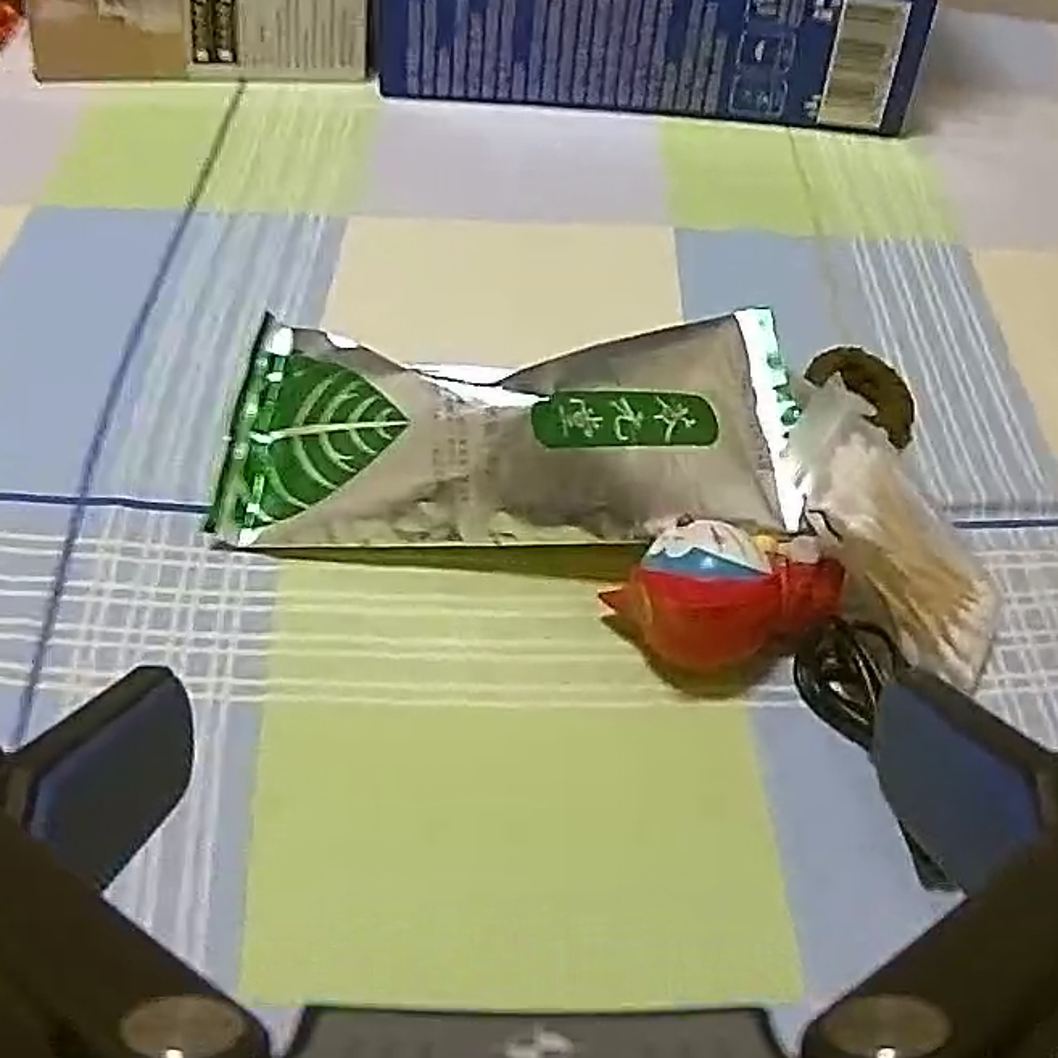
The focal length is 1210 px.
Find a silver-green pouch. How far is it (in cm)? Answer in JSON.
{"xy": [628, 437], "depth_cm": 38.0}
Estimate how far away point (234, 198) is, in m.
0.530
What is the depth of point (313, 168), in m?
0.551
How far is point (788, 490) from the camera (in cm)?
38.7
